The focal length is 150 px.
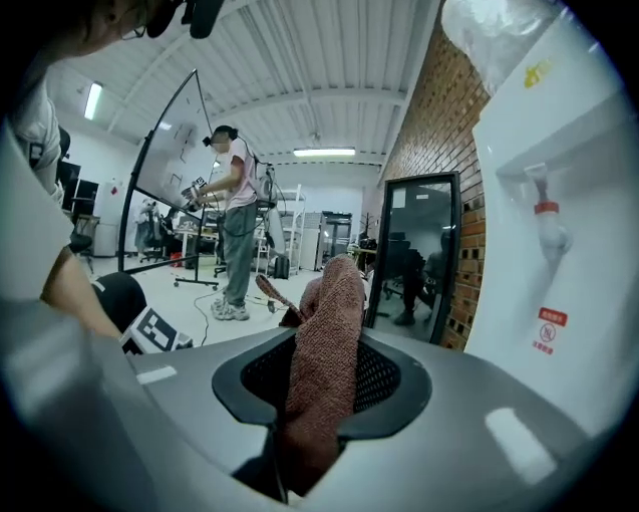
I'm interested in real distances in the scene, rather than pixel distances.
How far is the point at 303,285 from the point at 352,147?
104.89 inches

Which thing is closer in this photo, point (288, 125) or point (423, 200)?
point (423, 200)

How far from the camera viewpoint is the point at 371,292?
762 millimetres

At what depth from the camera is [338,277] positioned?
0.342 feet

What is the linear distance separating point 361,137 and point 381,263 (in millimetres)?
2969

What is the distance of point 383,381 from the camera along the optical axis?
6.3 cm

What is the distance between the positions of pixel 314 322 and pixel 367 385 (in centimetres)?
5.1

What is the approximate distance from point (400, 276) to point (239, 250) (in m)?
1.034

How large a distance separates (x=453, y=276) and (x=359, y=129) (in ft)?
9.762

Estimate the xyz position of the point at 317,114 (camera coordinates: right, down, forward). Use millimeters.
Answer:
(-46, -2385, 1993)

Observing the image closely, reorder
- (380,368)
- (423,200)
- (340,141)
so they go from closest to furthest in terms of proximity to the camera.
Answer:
(380,368) < (423,200) < (340,141)

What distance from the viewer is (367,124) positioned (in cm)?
207.5

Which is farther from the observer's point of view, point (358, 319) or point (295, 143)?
point (295, 143)

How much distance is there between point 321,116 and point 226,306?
10.015ft

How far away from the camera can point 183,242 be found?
2.401 m

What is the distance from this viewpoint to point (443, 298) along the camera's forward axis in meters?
0.512

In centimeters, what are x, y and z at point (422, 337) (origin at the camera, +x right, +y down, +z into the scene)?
(47.4, 38.2, 57.0)

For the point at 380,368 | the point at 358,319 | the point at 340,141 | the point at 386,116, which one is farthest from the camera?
the point at 340,141

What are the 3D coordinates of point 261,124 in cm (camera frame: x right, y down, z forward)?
(-113.1, -250.0, 224.3)

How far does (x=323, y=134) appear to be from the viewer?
249.3 centimetres

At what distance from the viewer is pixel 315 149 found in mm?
2517

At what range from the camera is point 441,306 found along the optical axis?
1.691ft

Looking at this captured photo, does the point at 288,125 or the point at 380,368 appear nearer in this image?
the point at 380,368
